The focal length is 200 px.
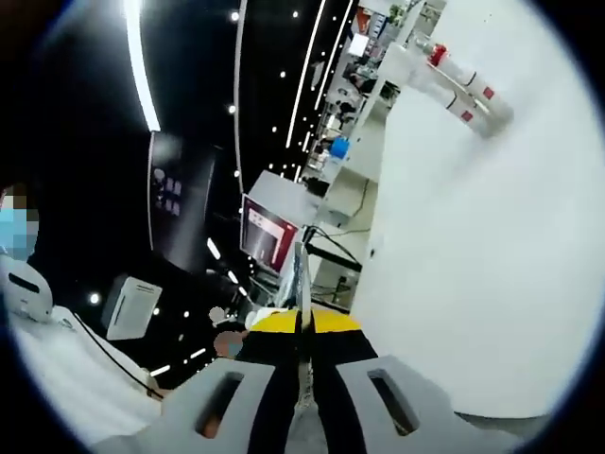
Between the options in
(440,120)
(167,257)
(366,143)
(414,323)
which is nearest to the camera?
(414,323)

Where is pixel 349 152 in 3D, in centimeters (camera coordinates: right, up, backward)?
(66.7, 105.2, -278.9)

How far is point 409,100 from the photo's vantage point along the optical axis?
2.274ft

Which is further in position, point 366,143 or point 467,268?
point 366,143

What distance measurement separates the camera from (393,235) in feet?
1.450

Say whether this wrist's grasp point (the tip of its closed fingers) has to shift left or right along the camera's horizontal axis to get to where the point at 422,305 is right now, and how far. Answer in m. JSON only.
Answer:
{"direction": "right", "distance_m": 0.161}

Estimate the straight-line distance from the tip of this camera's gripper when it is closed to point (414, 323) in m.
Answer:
0.204

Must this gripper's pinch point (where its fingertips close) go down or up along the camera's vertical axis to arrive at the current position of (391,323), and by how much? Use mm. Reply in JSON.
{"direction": "down", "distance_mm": 115}

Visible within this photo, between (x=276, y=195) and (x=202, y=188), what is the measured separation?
14.144ft

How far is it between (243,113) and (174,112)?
1699 millimetres

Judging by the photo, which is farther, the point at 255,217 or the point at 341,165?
the point at 341,165

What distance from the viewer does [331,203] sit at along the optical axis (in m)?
3.845

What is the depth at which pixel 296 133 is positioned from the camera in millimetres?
5087

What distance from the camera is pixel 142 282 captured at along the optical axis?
1841 mm

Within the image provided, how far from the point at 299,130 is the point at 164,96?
4.004 metres

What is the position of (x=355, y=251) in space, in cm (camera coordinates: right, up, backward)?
(57.1, -30.3, -215.1)

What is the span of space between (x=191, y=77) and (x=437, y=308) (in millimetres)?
2848

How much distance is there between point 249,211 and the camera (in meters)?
0.699

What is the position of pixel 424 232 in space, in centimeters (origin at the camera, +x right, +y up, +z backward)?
(22.0, -1.5, -31.8)

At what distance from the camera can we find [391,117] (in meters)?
0.948

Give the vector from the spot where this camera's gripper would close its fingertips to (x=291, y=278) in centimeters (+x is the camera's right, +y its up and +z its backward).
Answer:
(-4.5, -9.3, -39.9)

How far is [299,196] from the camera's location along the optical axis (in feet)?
15.753

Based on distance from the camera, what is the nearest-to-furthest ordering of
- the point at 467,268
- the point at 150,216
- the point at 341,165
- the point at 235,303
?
1. the point at 467,268
2. the point at 150,216
3. the point at 341,165
4. the point at 235,303

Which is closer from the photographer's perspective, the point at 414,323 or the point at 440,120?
the point at 414,323

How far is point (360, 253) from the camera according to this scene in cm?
215.7

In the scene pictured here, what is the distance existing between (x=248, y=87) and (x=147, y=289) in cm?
362.9

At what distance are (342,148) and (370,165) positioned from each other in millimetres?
509
